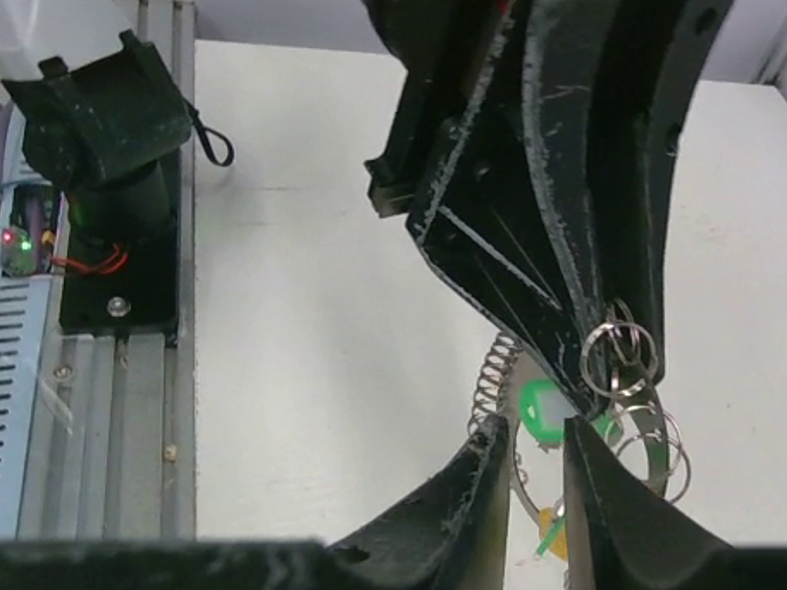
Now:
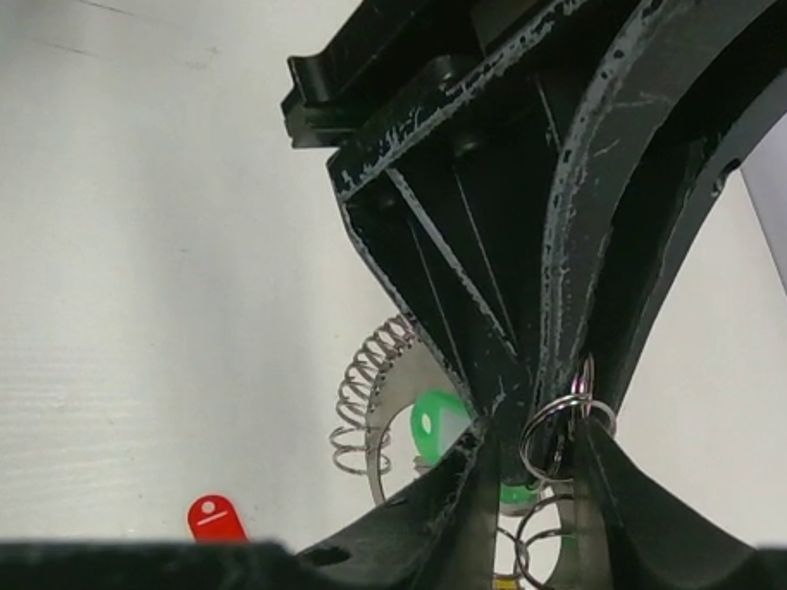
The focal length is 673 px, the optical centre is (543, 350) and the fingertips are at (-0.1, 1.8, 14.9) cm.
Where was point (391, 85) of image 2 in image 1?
[425, 151]
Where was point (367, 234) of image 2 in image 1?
[443, 263]
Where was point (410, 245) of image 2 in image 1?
[475, 264]
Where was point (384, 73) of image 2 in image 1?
[420, 146]
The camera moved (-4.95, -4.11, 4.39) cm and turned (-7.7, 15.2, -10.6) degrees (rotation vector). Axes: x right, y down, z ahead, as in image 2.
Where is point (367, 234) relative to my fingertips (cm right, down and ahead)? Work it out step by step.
Match in image 1: (443, 263)
Lens distortion: small
With the camera's turn undone = (443, 263) rotated by (7.7, -15.2, 10.6) degrees = (272, 122)
Disparity in y = 122 − 234 = -112 px
Pixels from centre = 122 − 350 = -228 px
Depth = (focal length × move down − pixels from centre × move ahead) / disparity = (673 × (-4.11) − (-228) × 4.39) / (-112) = (-2766.03 − (-1000.92)) / (-112) = -1765.11 / (-112) = 15.8 cm
Right of the camera = (x − centre x) × depth / focal length = (367 − 543) × 15.8 / 673 = -4.1 cm
Down from the camera = (y − centre y) × depth / focal length = (234 − 350) × 15.8 / 673 = -2.7 cm
Offset = (right, down, depth) − fingertips = (-4.1, -2.7, 15.8) − (-0.1, 1.8, 14.9) = (-4.0, -4.5, 0.9) cm
Would the fingertips close on that exact spot? no
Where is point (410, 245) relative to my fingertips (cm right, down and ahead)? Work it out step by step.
Match in image 1: (475, 264)
Lens distortion: small
With the camera's turn undone = (475, 264) rotated by (7.7, -15.2, 10.6) degrees = (309, 132)
Disparity in y = 132 − 245 = -113 px
Pixels from centre = 132 − 350 = -218 px
Depth = (focal length × move down − pixels from centre × move ahead) / disparity = (673 × (-4.11) − (-218) × 4.39) / (-113) = (-2766.03 − (-957.02)) / (-113) = -1809.01 / (-113) = 16.0 cm
Right of the camera = (x − centre x) × depth / focal length = (410 − 543) × 16.0 / 673 = -3.2 cm
Down from the camera = (y − centre y) × depth / focal length = (245 − 350) × 16.0 / 673 = -2.5 cm
Offset = (right, down, depth) − fingertips = (-3.2, -2.5, 16.0) − (-0.1, 1.8, 14.9) = (-3.1, -4.3, 1.1) cm
Would the fingertips close on that exact spot? no
